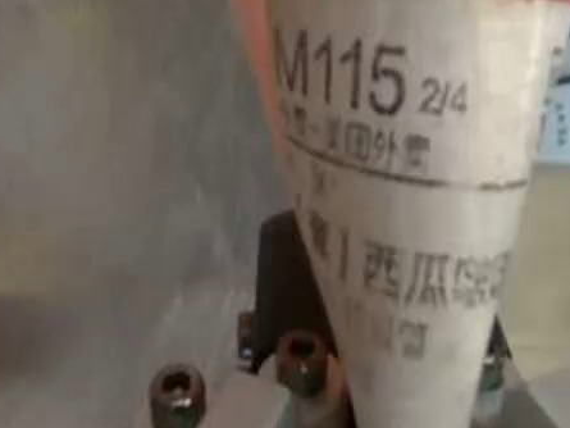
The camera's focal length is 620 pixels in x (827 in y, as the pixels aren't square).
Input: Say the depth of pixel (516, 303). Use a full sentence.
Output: The camera depth at pixel (516, 303) is 822 mm.
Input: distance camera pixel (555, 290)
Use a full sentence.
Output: Relative to the camera, pixel (555, 290) sits at a depth of 812 mm.
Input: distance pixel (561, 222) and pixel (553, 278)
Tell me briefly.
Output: Straight-line distance, pixel (561, 222) to pixel (553, 278): 59 mm.
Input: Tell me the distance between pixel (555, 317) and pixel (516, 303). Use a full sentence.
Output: Measured in 3D, the distance from pixel (555, 317) to pixel (516, 303) is 49 mm.
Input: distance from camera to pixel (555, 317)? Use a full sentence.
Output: Seen from the camera, pixel (555, 317) lies at a depth of 807 mm.
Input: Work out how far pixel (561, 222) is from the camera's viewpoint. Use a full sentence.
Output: Pixel (561, 222) sits 827 mm from the camera.
